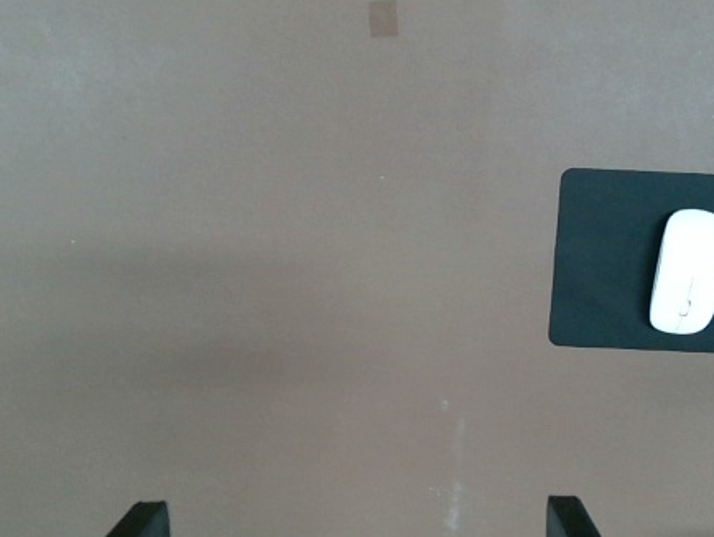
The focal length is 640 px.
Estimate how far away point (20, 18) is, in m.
0.55
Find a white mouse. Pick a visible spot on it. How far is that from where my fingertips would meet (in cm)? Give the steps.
Where the fingertips would meet: at (361, 510), depth: about 16.4 cm
White mouse: at (695, 249), depth: about 55.7 cm
Ahead = object depth - fingertip depth = 55.7 - 16.4 = 39.3 cm
Right of the fingertips: about 26.8 cm
Down from the fingertips: about -7.9 cm
Total distance = sqrt(ahead^2 + right^2 + down^2) = sqrt(39.3^2 + 26.8^2 + (-7.9)^2) = 48.2 cm
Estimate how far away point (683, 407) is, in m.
0.60
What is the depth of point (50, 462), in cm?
62.5
